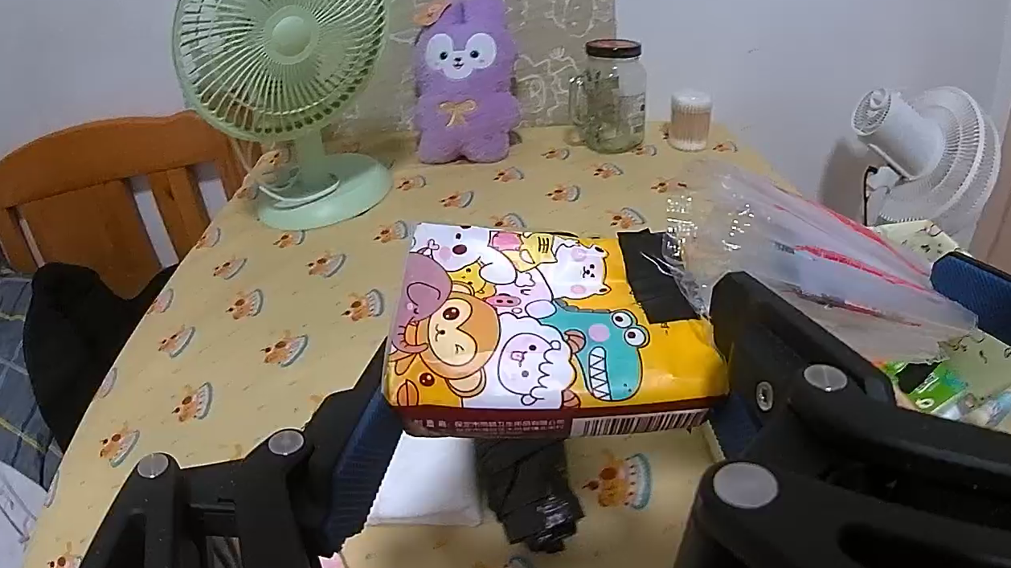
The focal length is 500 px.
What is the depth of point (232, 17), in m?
0.338
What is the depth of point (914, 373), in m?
0.250
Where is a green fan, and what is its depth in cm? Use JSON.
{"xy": [287, 64], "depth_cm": 37.5}
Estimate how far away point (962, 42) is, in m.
0.762
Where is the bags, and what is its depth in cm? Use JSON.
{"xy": [801, 265], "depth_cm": 10.7}
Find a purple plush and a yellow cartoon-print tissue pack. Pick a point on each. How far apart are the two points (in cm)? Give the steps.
Purple plush: pixel (468, 88), depth ≈ 59.3 cm
Yellow cartoon-print tissue pack: pixel (552, 321), depth ≈ 10.7 cm
Offset in the image plane ≈ 21.1 cm
Depth offset = 59.3 - 10.7 = 48.6 cm
Distance = √(offset in the image plane² + depth offset²) = √(21.1² + 48.6²) = 53.0 cm
